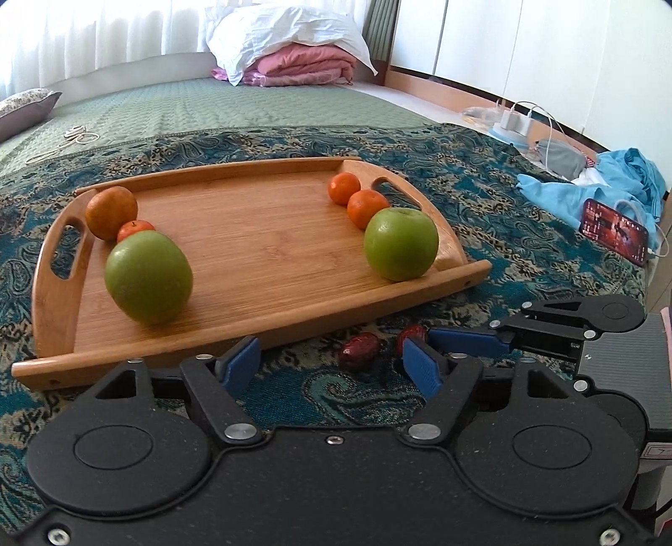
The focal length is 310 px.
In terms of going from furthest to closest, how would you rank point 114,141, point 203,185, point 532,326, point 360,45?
point 360,45, point 114,141, point 203,185, point 532,326

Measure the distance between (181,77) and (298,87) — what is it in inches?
26.11

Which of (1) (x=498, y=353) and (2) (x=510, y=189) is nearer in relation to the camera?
(1) (x=498, y=353)

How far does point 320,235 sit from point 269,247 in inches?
1.99

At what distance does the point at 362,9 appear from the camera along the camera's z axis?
1.356m

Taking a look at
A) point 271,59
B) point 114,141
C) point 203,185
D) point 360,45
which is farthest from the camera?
point 360,45

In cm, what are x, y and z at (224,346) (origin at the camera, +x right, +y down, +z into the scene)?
(-6.3, 4.6, 16.7)

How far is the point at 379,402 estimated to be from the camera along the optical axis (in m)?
0.172

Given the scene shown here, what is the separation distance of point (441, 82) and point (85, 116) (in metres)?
1.476

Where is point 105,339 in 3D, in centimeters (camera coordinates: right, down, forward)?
(-15.1, 4.9, 16.2)

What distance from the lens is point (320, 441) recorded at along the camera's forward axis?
58 mm

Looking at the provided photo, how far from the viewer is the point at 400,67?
1.431m

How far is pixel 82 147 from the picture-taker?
0.442 metres

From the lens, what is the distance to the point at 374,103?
0.992 meters

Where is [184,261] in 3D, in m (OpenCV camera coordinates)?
(-0.091, -0.002, 0.176)

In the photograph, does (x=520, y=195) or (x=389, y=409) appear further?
(x=520, y=195)

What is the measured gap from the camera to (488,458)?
1.87 inches

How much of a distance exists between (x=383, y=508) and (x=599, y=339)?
15.5 cm

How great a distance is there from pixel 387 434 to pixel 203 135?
0.582 m

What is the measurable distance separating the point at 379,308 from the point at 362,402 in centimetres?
6.6

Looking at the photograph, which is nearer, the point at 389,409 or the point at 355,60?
the point at 389,409

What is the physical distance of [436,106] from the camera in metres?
1.221

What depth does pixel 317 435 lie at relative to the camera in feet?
0.198
